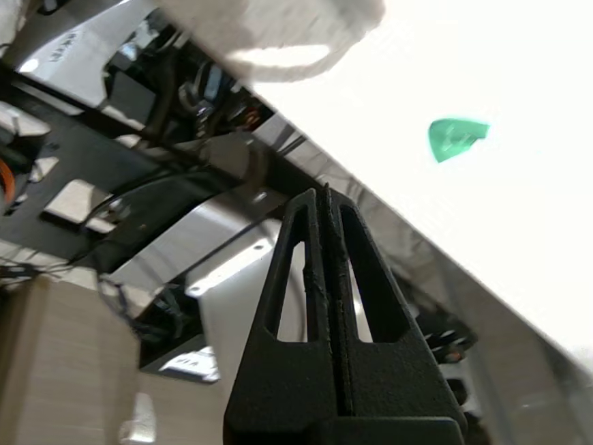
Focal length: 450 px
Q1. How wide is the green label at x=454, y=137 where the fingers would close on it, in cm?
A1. I'd estimate 2.8 cm.

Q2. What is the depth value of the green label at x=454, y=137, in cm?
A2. That's 23.0 cm.

